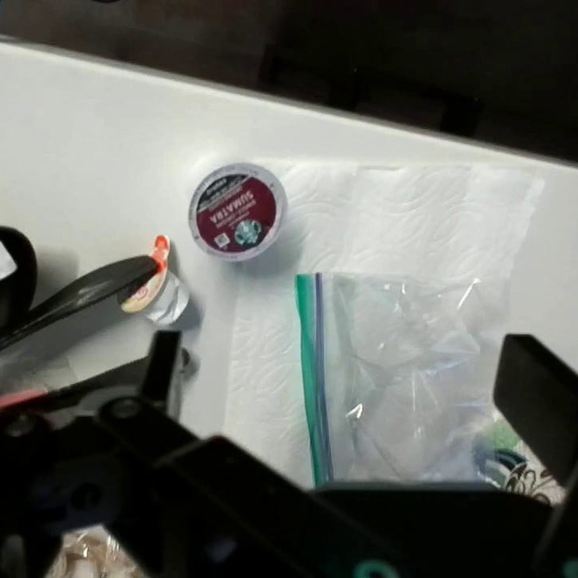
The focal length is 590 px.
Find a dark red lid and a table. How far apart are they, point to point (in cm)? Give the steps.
Dark red lid: at (238, 212), depth ≈ 29.4 cm
Table: at (71, 136), depth ≈ 29.4 cm
Gap in the image plane ≈ 9.2 cm
Depth gap = 29.4 − 29.4 = 0.0 cm
Total distance = √(gap in the image plane² + depth gap²) = √(9.2² + 0.0²) = 9.2 cm
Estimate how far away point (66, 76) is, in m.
0.281
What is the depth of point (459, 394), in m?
0.425
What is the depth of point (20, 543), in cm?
8.3
